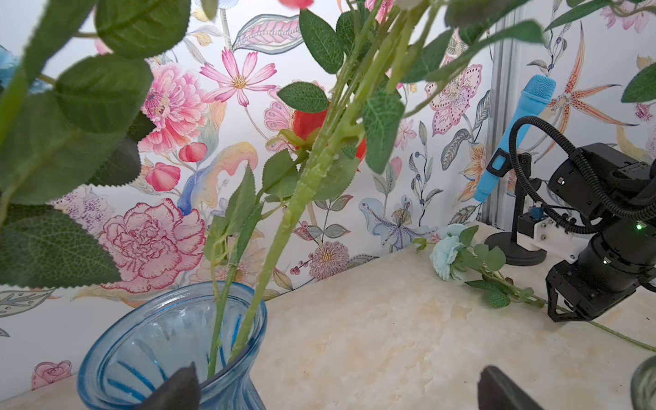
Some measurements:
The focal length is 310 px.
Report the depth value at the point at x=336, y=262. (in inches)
It's about 24.6 in away.
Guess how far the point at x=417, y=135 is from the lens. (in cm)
It's roughly 64.6 cm from the lens.
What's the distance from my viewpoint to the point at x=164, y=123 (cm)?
I'd say 44.2 cm.
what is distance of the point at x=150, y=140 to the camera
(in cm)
I'd say 43.9 cm.
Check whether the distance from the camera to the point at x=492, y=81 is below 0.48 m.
No.
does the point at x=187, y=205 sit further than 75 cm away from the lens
No.
